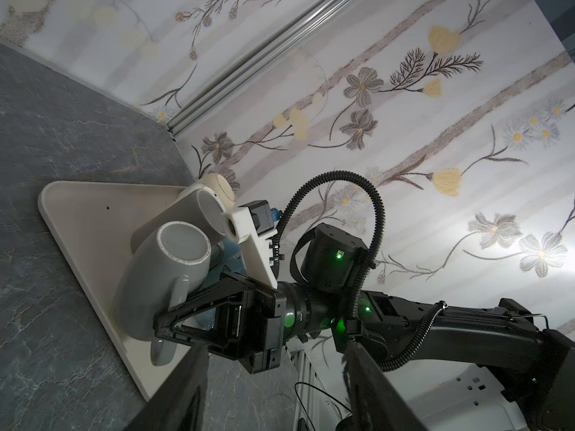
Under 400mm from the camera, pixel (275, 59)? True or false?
False

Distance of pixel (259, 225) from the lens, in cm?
About 25.0cm

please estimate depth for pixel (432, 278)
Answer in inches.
About 26.3in

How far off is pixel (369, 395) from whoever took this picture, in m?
About 0.070m

